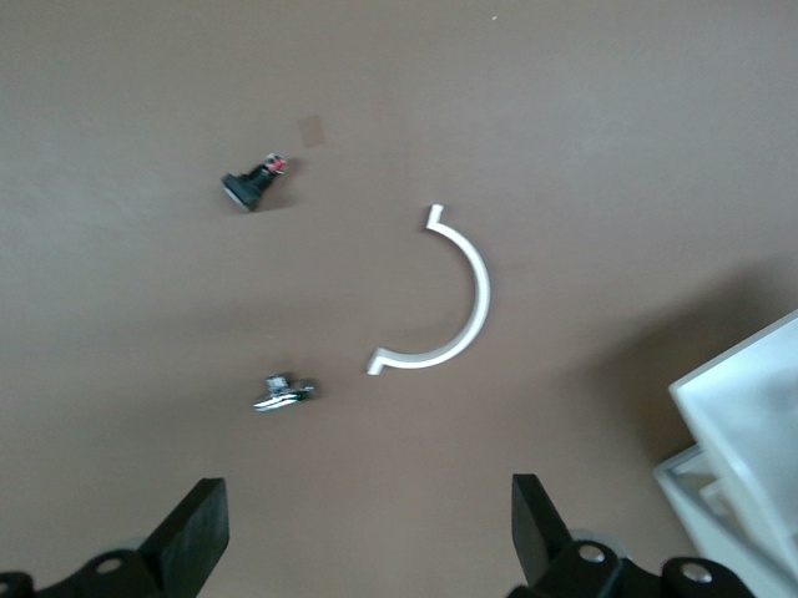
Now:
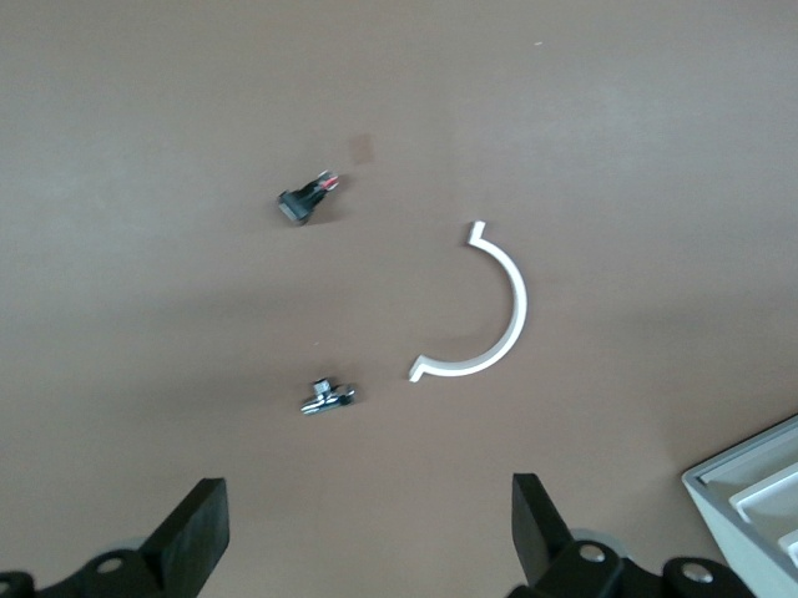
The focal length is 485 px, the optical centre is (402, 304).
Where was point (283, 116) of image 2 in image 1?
[228, 96]
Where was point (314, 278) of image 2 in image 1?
[266, 268]
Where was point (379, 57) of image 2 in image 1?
[328, 33]
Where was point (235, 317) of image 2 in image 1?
[182, 310]
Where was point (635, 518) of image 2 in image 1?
[607, 514]
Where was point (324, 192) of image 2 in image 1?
[274, 175]
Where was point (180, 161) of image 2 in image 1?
[119, 145]
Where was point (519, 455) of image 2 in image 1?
[487, 449]
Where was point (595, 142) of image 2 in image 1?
[556, 121]
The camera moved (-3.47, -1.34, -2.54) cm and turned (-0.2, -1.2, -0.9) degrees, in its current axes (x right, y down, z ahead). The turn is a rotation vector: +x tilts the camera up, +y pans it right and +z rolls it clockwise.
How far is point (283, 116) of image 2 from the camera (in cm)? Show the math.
In image 1: (228, 96)
Lens distortion: small
Corrected for the turn = (228, 96) rotated by (0.2, 1.2, 0.9) degrees = (242, 93)
Parallax in x = 242 - 283 = -41 px
Pixels from centre = 242 - 402 = -160 px
Depth = (focal length * move right - pixels from centre * move ahead) / parallax = (485 * (-3.47) - (-160) * (-2.54)) / (-41) = (-1682.95 - 406.4) / (-41) = -2089.35 / (-41) = 51.0 cm
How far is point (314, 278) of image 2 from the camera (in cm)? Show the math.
In image 1: (266, 268)
Lens distortion: small
Corrected for the turn = (266, 268) rotated by (0.2, 1.2, 0.9) degrees = (277, 264)
Parallax in x = 277 - 314 = -37 px
Pixels from centre = 277 - 402 = -125 px
Depth = (focal length * move right - pixels from centre * move ahead) / parallax = (485 * (-3.47) - (-125) * (-2.54)) / (-37) = (-1682.95 - 317.5) / (-37) = -2000.45 / (-37) = 54.1 cm
